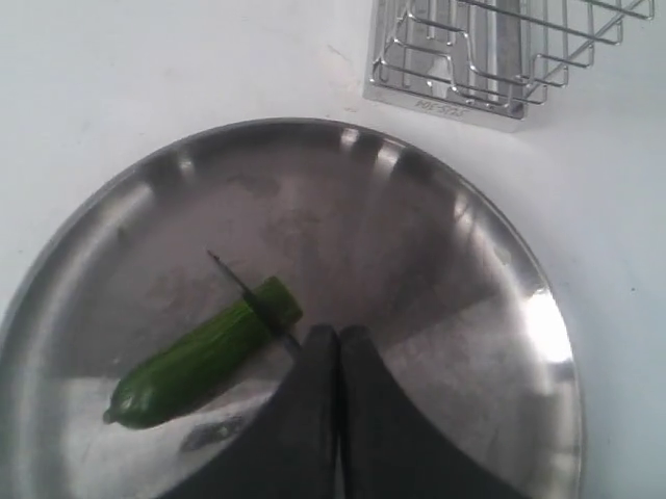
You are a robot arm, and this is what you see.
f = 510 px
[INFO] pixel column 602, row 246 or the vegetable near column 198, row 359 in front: the vegetable near column 198, row 359
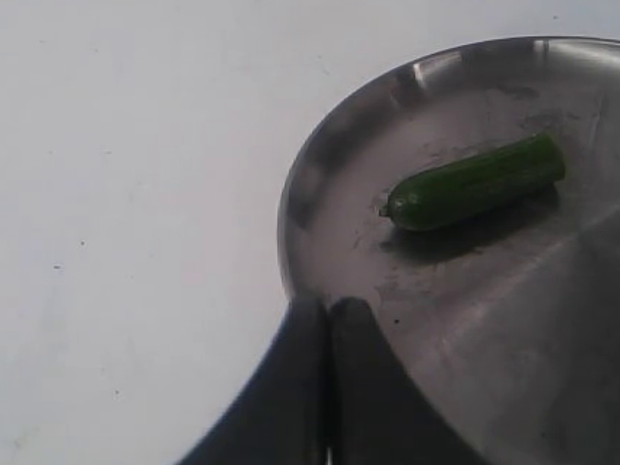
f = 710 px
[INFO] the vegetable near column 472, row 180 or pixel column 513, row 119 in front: the vegetable near column 472, row 180
